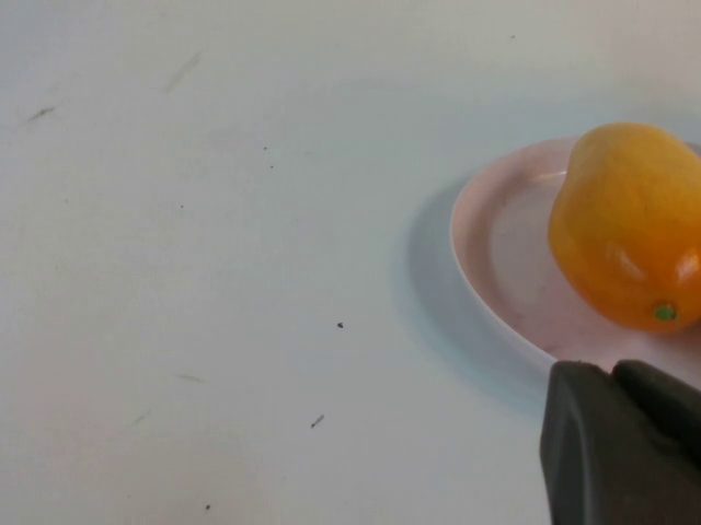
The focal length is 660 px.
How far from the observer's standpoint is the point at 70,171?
1.263 feet

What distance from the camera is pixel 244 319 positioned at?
0.981 ft

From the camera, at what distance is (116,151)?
401mm

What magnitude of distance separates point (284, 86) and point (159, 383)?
260 mm

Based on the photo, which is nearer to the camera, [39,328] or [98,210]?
[39,328]

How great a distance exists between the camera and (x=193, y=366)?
280 millimetres

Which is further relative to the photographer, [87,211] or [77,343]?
[87,211]

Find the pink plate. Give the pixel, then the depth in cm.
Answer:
(504,263), 32.4 cm

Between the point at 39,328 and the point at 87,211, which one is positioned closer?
the point at 39,328

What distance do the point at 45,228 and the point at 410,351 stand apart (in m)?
0.202

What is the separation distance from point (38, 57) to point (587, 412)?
50.9cm

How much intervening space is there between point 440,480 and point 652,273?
10.9cm

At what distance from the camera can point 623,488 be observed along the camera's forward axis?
0.243 ft

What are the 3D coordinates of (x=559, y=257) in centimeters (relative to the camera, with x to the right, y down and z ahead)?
(9.0, -0.8, 28.1)

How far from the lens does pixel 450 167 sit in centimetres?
38.9

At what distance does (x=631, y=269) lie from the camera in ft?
0.827

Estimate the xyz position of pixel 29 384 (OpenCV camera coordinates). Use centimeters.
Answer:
(-12.9, 4.4, 27.3)

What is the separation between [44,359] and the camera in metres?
0.283
